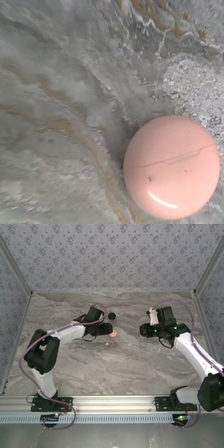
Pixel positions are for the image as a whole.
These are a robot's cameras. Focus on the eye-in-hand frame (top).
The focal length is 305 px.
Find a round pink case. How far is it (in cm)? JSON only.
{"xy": [171, 165], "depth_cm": 13.4}
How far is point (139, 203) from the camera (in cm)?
13.8
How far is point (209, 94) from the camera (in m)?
0.17
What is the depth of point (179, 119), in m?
0.14
